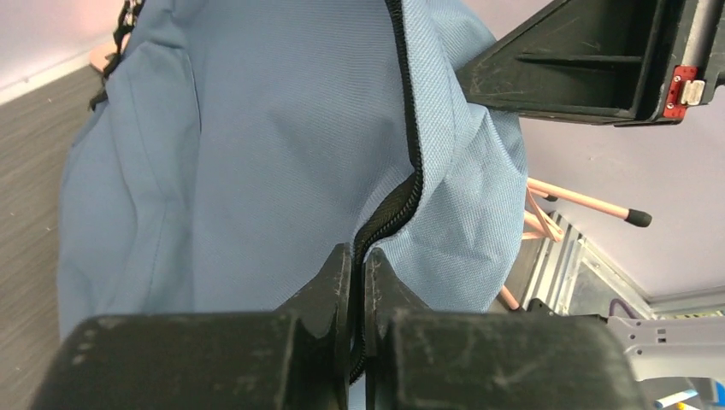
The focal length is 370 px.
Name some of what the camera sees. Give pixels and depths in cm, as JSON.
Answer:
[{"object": "zipper", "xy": [409, 128], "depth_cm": 12.9}]

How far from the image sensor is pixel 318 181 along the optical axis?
184mm

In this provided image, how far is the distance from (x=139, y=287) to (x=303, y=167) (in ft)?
0.66

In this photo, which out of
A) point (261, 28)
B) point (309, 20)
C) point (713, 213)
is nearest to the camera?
point (309, 20)

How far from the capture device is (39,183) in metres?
0.40

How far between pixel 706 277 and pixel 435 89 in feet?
2.74

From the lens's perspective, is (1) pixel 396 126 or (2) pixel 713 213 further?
(2) pixel 713 213

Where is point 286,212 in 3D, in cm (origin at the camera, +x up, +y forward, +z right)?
(-0.3, 19.6, -4.0)

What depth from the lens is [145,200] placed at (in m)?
0.30

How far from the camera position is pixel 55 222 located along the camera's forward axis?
393 millimetres

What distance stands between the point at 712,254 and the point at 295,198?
2.610 feet

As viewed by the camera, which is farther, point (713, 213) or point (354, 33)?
point (713, 213)

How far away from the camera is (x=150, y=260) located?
0.30 meters

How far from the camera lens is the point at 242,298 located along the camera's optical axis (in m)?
0.21

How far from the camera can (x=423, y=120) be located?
12.7 cm

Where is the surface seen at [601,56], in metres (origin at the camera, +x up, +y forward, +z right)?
(0.063, 0.155, 0.101)

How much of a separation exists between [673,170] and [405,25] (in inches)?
25.99

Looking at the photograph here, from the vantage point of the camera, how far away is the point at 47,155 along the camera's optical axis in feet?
1.36
